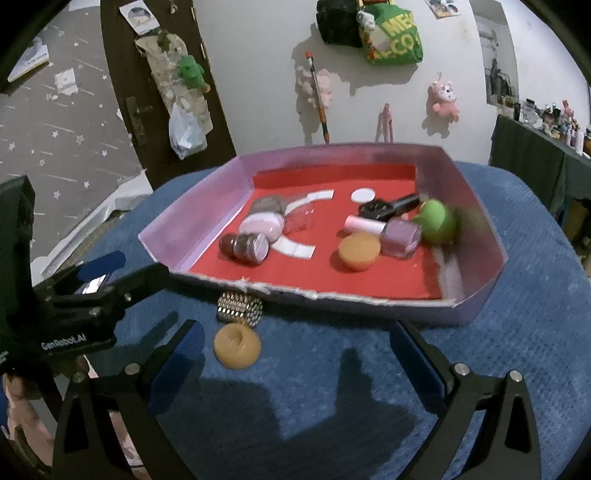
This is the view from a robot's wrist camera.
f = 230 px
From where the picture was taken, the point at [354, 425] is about 10.7 cm away.
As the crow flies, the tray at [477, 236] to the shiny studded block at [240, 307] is 19.4 cm.
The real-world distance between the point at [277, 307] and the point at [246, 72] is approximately 153.8 cm.
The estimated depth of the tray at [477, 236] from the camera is 13.4 cm.
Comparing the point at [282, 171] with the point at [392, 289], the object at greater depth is the point at [282, 171].
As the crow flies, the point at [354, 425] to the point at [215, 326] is 14.0 cm.
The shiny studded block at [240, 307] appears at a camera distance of 16.9 cm.
